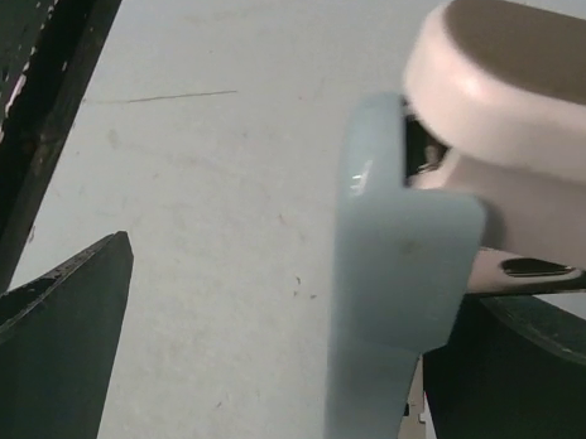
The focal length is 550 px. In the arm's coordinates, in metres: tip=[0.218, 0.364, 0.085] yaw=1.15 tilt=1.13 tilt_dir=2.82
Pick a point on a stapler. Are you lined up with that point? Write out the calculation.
Stapler: pixel (562, 167)
Spot straight below the gripper: (304, 267)
Gap right in the image ~ 0.054 m
Gap up in the image ~ 0.000 m
Image right, in the arm's axes = (cos(yaw), sin(yaw)) = (cos(1.15), sin(1.15)) = (0.408, 0.913)
Image up, in the arm's axes = (-sin(yaw), cos(yaw)) = (-0.913, 0.408)
Move = gap right * image right + gap up * image up = 0.054 * (0.408, 0.913) + 0.000 * (-0.913, 0.408) = (0.022, 0.049) m
Target = tip + move = (0.218, 0.364) + (0.022, 0.049) = (0.240, 0.413) m
Distance to move = sqrt(0.022**2 + 0.049**2) = 0.054 m
Lined up (within 0.02 m)? 0.054 >= 0.02, so no
